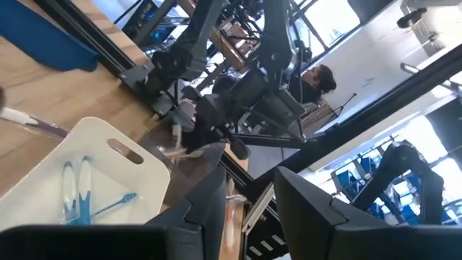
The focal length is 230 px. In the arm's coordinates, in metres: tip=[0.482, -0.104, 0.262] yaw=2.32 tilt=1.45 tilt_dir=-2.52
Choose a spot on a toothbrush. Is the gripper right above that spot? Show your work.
Toothbrush: pixel (85, 167)
Where the gripper would land: below the image
Offset right in the image ≈ -0.053 m
Offset up in the image ≈ 0.166 m
Image right, in the arm's axes = (cos(yaw), sin(yaw)) = (cos(2.32), sin(2.32)) = (-0.681, 0.732)
Image up, in the arm's axes = (-sin(yaw), cos(yaw)) = (-0.732, -0.681)
Move = offset right × image right + offset up × image up = -0.053 × (-0.681, 0.732) + 0.166 × (-0.732, -0.681) = (-0.085, -0.152) m
Target = tip + move = (0.482, -0.104) + (-0.085, -0.152) = (0.397, -0.256) m
Length of the move = √((-0.085)² + (-0.152)²) = 0.174 m
Lined up (within 0.02 m)? 0.174 ≥ 0.02, so no
